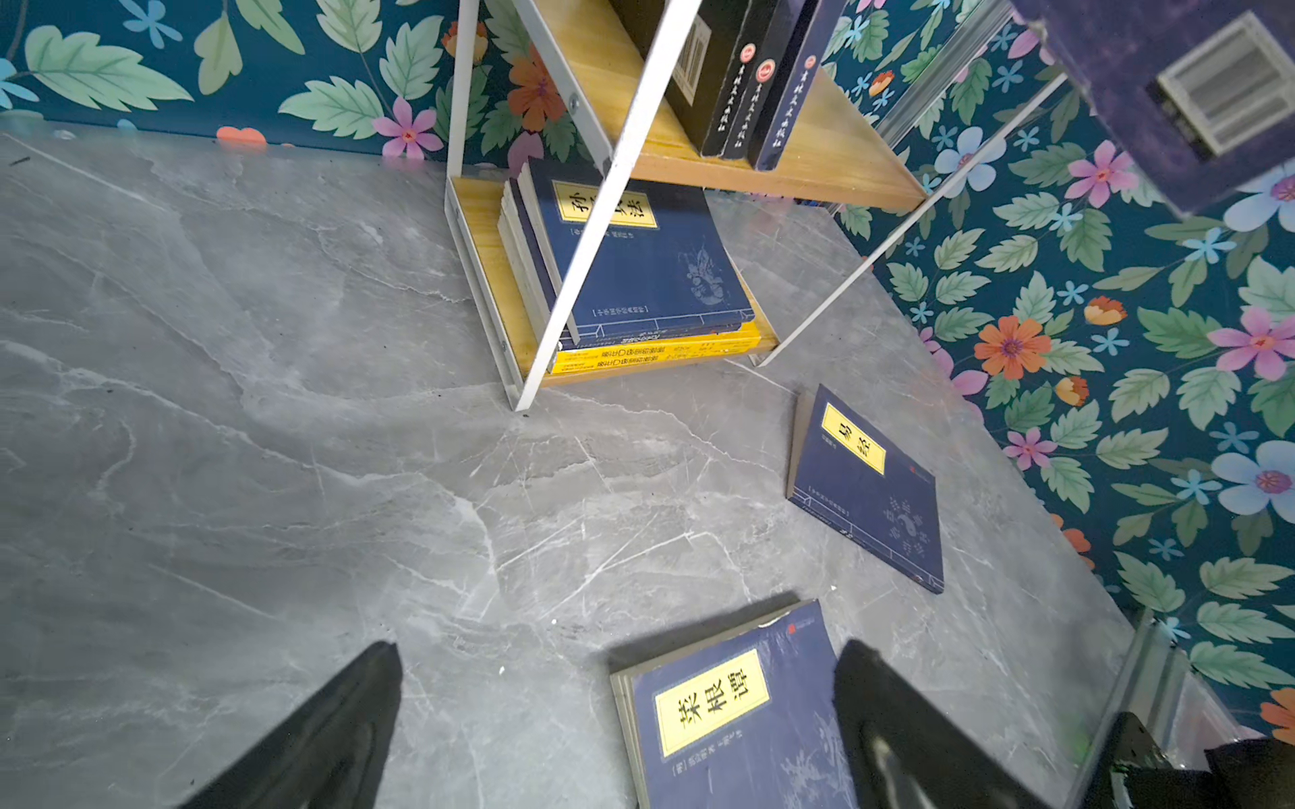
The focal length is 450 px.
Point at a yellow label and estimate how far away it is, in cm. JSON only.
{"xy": [726, 692], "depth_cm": 30.0}
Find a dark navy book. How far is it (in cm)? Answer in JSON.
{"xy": [663, 288], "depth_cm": 35.5}
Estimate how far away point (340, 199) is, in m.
0.377
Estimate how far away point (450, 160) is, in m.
0.377
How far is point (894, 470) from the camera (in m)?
0.494
